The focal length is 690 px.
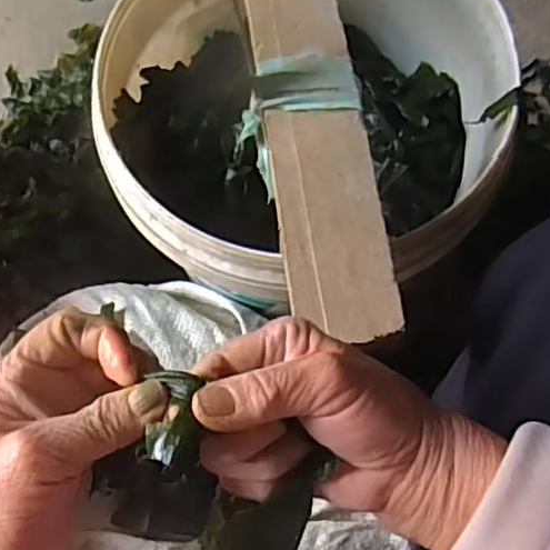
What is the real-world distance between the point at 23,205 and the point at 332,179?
44.6 cm

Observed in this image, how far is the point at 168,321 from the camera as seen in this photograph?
0.595 m

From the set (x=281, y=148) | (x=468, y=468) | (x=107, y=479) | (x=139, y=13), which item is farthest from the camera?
(x=107, y=479)

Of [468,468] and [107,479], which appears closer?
[468,468]

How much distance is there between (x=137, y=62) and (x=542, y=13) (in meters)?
0.640

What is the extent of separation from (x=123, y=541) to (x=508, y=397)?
0.331 meters

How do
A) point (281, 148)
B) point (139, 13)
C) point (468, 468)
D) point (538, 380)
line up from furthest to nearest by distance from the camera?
point (139, 13)
point (281, 148)
point (538, 380)
point (468, 468)

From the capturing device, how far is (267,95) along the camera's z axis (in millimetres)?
423

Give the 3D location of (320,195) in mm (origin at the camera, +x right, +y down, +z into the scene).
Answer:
(27, -47, 403)

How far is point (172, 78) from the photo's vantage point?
559 mm

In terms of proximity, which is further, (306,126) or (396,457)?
(306,126)

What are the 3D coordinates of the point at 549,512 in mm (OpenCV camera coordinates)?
(105, 90, 272)

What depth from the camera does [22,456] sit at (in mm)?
253

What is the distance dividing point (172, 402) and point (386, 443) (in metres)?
0.087

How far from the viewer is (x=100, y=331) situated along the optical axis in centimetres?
28.5

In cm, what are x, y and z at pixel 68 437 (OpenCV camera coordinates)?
(-7.7, 6.0, 26.0)

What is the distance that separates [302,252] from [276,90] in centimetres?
10.8

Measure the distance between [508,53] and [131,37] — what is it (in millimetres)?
291

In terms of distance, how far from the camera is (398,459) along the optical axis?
0.943ft

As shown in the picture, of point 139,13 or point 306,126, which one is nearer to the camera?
point 306,126

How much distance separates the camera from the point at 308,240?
396mm

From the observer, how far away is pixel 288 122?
0.418 metres

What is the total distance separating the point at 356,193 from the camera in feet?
1.321
